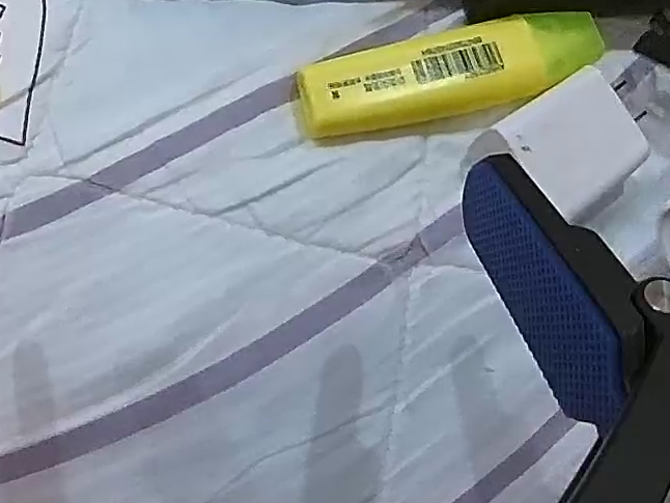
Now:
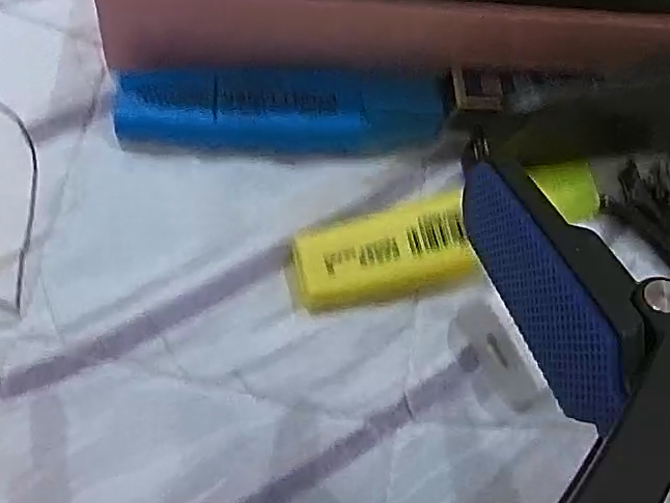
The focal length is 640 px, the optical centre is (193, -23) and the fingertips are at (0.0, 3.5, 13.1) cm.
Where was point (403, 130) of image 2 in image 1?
out of view
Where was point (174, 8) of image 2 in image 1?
out of view
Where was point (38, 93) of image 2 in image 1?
out of view
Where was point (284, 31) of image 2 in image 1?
out of view
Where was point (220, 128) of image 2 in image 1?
out of view
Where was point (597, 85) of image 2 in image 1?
out of view
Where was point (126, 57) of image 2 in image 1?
out of view
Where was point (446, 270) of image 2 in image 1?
[455, 103]
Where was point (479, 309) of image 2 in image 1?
[489, 142]
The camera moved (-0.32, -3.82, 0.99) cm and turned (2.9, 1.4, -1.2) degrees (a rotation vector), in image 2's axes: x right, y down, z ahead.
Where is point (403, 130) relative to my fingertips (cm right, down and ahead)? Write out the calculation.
Match in image 1: out of view, so can't triangulate
Estimated depth ≈ 18.8 cm
Right of the camera ≈ 6.6 cm
Down from the camera ≈ 4.8 cm
Offset = (right, down, depth) - fingertips = (6.6, 4.8, 18.8) - (0.0, 3.5, 13.1) = (6.6, 1.3, 5.7) cm
Between the fingers? no
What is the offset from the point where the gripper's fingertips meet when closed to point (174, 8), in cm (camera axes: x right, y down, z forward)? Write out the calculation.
Match in image 1: out of view, so can't triangulate
Estimated depth ≈ 18.2 cm
Right of the camera = (x - centre x) * depth / focal length = (174 - 193) * 18.2 / 640 = -0.5 cm
Down from the camera = (y - centre y) * depth / focal length = (8 - (-23)) * 18.2 / 640 = 0.9 cm
Offset = (right, down, depth) - fingertips = (-0.5, 0.9, 18.2) - (0.0, 3.5, 13.1) = (-0.5, -2.6, 5.1) cm
Between the fingers? no
